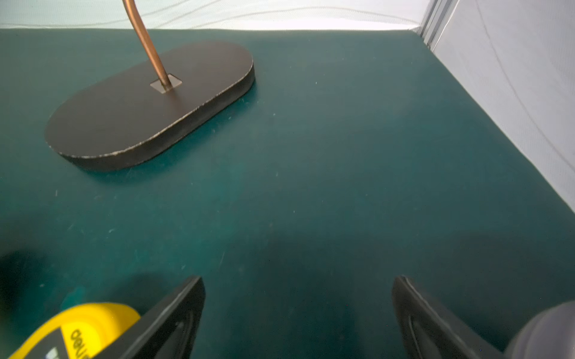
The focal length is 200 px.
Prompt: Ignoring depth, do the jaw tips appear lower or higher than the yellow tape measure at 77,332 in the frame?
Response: The jaw tips are higher in the frame.

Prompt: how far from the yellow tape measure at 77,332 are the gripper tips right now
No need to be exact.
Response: The yellow tape measure at 77,332 is 11 centimeters away.

